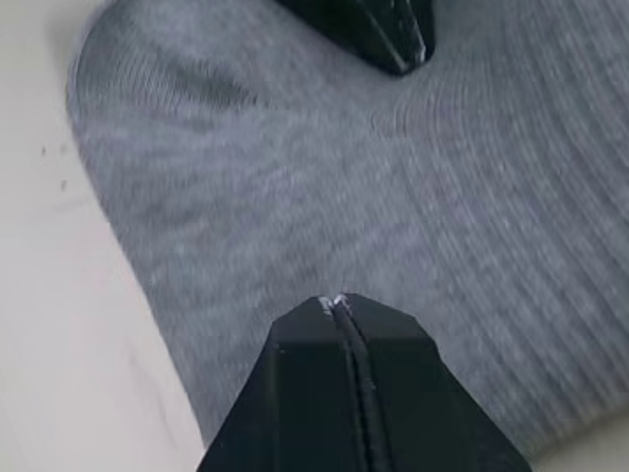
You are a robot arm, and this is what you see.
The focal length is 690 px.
For this image, determine the depth of point (177, 241).
1) 25 cm 2) 12 cm
Answer: 2
the depth at point (624, 182)?
1) 10 cm 2) 3 cm 3) 19 cm 4) 5 cm
Answer: 1
Estimate the real-world distance between point (437, 214) and point (624, 182).
1) 5 cm 2) 3 cm 3) 7 cm 4) 4 cm
Answer: 2
How far does the camera sit from point (121, 168)?
1) 23 cm 2) 12 cm
Answer: 2
Is point (377, 356) at a shallower depth than point (378, 239)?
1) Yes 2) No
Answer: 1
